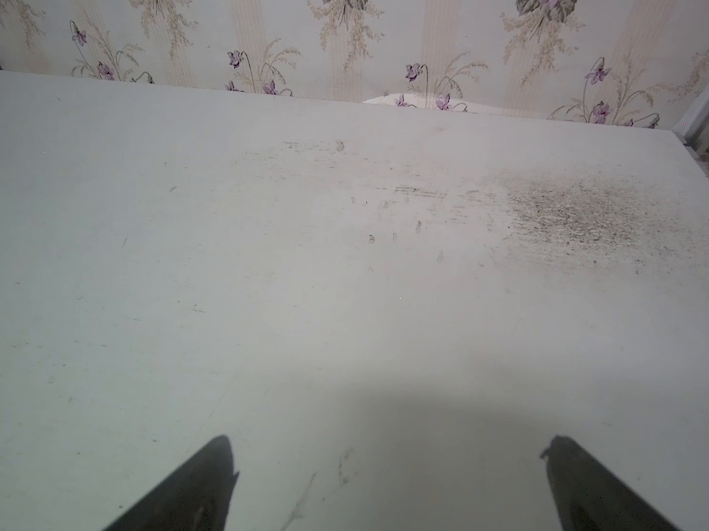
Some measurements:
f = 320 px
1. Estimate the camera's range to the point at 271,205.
Approximately 28.3 cm.
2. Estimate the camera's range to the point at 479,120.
Approximately 35.6 cm.
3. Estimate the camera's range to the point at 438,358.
Approximately 18.5 cm.
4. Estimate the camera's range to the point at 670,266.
Approximately 21.1 cm.
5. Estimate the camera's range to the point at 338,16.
Approximately 38.2 cm.
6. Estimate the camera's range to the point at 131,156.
Approximately 34.5 cm.
